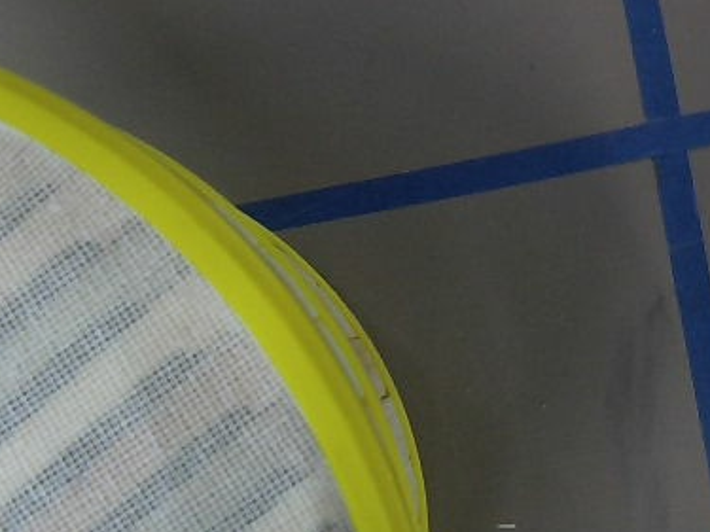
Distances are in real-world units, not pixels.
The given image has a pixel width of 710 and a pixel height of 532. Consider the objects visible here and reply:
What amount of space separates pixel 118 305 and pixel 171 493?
37 mm

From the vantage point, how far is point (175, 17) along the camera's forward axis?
27.1 cm

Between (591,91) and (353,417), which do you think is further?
(591,91)

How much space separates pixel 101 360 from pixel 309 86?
12.6cm

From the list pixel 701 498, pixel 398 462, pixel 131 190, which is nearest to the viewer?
pixel 131 190

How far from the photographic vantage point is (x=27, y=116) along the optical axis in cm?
13.5

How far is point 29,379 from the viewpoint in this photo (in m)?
0.170

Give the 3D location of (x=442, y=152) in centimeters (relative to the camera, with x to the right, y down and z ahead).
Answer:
(2.6, -3.3, 26.0)

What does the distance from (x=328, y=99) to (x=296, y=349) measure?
0.489 feet

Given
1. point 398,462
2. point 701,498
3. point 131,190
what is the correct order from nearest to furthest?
point 131,190 → point 398,462 → point 701,498

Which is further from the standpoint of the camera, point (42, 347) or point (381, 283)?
point (381, 283)

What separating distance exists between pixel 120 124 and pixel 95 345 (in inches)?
4.70

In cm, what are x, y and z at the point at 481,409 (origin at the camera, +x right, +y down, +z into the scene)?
(3.7, 4.2, 25.2)

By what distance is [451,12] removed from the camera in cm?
26.2

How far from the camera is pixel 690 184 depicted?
252 mm

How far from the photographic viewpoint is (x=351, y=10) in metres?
0.266

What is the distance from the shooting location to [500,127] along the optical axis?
258 mm

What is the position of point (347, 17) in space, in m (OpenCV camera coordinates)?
(-0.002, -0.074, 0.265)

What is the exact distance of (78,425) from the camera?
0.554 ft

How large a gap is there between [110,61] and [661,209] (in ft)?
0.559

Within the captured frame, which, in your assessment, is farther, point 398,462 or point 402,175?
point 402,175

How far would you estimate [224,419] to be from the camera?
0.163m
